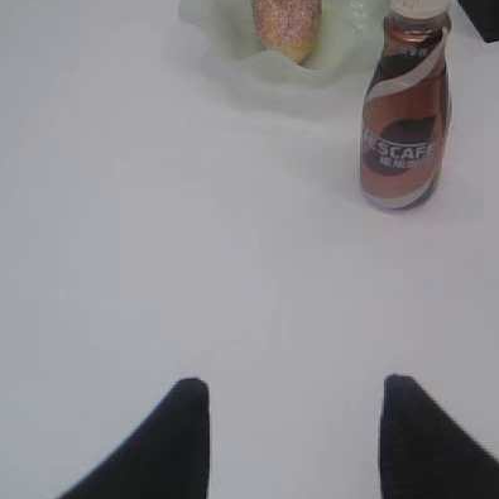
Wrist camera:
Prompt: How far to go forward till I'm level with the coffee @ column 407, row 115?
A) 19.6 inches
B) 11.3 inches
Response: B

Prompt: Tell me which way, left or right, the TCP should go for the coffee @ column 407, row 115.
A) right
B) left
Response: A

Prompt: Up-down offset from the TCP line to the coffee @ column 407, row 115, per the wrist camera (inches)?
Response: 0.7 inches up

